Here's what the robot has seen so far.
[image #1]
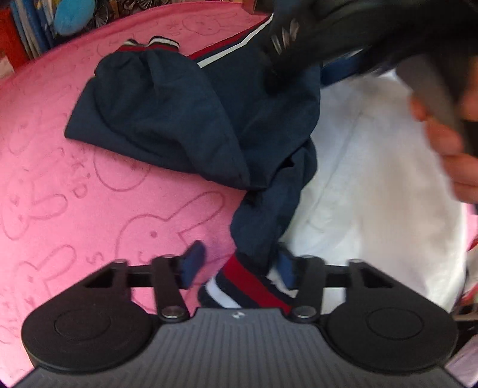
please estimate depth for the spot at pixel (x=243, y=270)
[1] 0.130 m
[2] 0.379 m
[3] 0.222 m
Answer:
[1] 0.130 m
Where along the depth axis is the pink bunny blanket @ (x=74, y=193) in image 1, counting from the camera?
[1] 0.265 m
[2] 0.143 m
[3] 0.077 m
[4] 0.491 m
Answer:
[2] 0.143 m
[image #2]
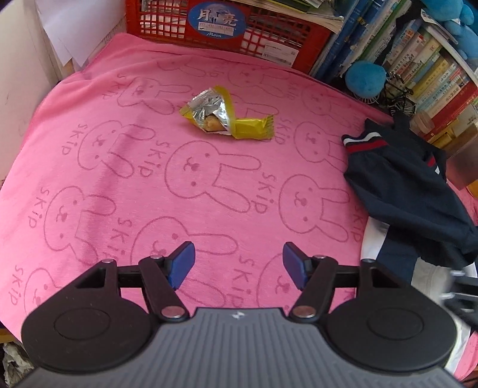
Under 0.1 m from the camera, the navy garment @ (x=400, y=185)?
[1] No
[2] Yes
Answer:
[1] No
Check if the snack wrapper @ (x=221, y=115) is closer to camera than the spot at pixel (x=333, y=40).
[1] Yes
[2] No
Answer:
[1] Yes
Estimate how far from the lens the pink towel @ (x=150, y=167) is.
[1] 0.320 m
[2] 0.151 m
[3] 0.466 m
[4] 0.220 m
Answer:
[4] 0.220 m
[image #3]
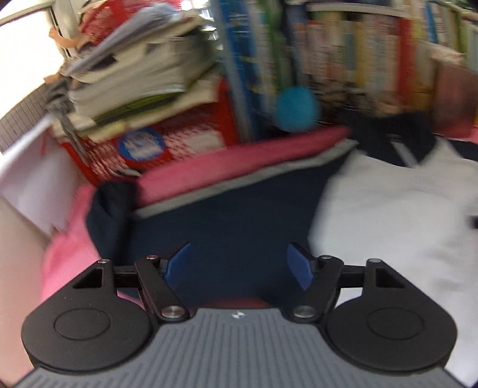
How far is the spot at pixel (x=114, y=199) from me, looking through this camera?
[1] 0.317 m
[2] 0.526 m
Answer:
[1] 0.317 m
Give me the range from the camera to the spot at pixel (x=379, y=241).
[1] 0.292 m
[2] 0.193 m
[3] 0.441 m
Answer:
[2] 0.193 m
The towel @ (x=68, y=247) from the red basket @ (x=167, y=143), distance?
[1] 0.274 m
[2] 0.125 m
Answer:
[1] 0.274 m
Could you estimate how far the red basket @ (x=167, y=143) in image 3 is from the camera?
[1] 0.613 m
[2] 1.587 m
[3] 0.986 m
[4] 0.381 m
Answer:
[4] 0.381 m
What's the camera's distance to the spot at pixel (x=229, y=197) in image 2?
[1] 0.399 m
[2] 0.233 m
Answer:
[2] 0.233 m
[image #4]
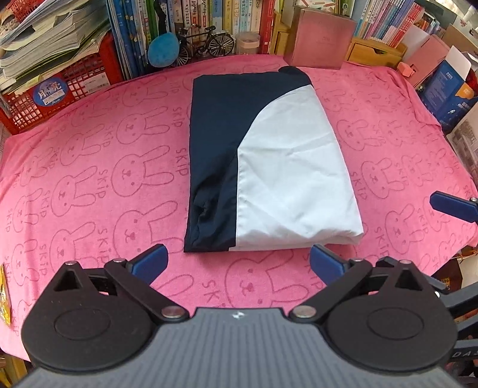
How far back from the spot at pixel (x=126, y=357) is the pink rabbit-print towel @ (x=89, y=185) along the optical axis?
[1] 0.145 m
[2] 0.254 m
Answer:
[2] 0.254 m
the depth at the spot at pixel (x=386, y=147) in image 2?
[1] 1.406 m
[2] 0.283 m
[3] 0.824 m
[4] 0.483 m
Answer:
[2] 0.283 m
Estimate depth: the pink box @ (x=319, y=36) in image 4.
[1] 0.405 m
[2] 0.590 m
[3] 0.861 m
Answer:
[1] 0.405 m
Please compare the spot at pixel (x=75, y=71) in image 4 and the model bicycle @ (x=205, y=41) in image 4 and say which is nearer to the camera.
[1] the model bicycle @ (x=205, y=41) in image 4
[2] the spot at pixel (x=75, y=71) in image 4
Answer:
[2] the spot at pixel (x=75, y=71) in image 4
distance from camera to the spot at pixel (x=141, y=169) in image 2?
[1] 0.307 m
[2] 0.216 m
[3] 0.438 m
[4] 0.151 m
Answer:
[2] 0.216 m
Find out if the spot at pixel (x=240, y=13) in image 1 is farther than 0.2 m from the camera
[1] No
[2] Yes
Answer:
[2] Yes
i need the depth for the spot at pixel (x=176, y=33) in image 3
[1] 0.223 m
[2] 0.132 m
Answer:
[1] 0.223 m
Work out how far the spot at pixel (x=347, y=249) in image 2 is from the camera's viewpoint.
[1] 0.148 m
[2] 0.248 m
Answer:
[2] 0.248 m
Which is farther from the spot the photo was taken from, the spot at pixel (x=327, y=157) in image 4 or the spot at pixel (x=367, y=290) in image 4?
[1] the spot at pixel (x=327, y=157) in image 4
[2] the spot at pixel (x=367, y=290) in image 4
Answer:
[1] the spot at pixel (x=327, y=157) in image 4
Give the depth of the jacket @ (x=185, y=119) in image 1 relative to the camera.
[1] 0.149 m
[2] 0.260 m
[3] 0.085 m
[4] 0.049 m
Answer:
[1] 0.149 m
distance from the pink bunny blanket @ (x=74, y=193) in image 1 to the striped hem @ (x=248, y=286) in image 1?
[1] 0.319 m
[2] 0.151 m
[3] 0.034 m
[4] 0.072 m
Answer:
[2] 0.151 m
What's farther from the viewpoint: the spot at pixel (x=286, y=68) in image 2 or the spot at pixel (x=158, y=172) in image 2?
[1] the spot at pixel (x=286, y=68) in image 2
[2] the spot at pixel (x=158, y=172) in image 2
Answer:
[1] the spot at pixel (x=286, y=68) in image 2
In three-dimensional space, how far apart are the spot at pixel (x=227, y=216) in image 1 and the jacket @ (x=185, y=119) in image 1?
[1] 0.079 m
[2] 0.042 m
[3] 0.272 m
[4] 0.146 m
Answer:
[1] 0.079 m
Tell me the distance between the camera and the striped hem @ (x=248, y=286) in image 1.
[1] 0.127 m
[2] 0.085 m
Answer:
[1] 0.127 m
